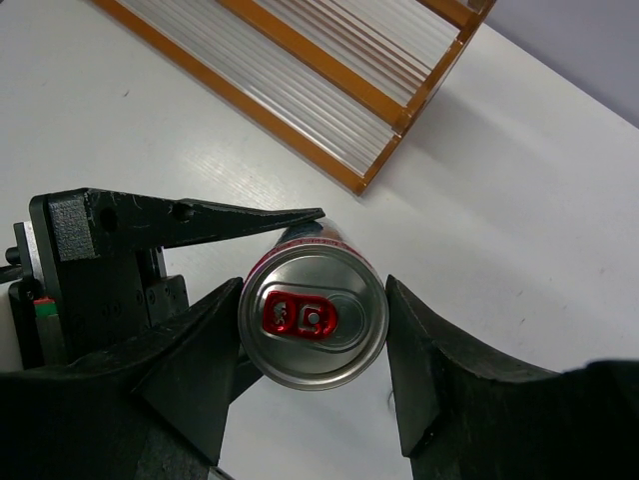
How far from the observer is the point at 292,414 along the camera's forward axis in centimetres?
49.0

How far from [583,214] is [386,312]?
52.8cm

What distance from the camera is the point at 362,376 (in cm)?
49.8

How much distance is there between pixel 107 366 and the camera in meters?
0.07

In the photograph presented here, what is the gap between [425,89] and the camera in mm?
364

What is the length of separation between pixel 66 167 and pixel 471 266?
0.55m

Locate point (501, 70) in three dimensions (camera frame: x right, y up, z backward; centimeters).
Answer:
(24.9, 23.7, -55.3)

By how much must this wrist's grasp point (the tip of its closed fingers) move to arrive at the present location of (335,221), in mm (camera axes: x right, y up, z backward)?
(17, 40, -370)

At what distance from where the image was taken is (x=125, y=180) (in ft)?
1.69

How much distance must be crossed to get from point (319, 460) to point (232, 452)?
0.11 metres

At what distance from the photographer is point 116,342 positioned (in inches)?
5.61

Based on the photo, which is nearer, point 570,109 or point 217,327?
point 217,327

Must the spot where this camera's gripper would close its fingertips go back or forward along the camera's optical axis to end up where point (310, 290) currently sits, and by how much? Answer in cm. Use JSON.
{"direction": "back", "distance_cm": 2.0}

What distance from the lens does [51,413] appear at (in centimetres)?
5.0

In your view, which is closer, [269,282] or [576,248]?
[269,282]

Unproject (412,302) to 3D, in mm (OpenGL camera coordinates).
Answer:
(25, -19, -115)

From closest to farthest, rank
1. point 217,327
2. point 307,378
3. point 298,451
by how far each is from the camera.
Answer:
1. point 217,327
2. point 307,378
3. point 298,451

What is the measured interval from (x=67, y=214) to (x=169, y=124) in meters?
0.46

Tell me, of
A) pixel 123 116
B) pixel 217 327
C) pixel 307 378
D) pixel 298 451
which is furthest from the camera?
pixel 123 116

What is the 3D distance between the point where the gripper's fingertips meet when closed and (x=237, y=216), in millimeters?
48

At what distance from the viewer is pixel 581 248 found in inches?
20.82

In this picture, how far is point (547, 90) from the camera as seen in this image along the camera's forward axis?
1.812 feet

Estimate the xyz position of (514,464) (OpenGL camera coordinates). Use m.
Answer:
(0.024, -0.029, -0.049)

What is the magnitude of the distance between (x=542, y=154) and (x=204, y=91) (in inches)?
18.73

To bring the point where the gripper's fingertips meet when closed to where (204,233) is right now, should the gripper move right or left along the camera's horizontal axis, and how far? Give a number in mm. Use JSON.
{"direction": "left", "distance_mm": 44}

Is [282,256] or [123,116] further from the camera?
[123,116]

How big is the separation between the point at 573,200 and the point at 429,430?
565 mm
